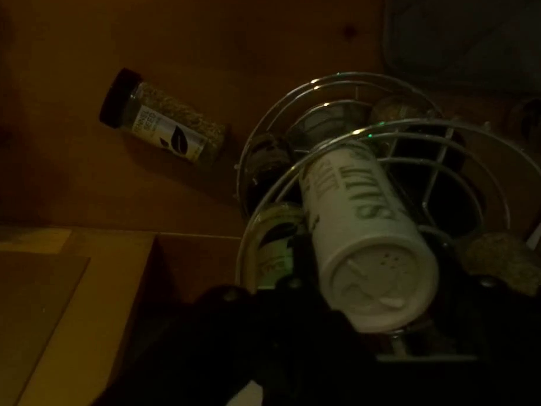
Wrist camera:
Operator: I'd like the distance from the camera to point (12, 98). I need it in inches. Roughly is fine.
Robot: About 14 in
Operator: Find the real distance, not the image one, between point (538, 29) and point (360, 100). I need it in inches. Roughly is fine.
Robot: About 6 in
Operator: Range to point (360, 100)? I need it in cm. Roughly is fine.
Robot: About 35 cm
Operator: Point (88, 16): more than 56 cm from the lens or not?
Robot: Nope
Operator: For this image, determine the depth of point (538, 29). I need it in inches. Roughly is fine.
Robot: About 13 in
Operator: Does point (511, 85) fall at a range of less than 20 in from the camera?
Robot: Yep
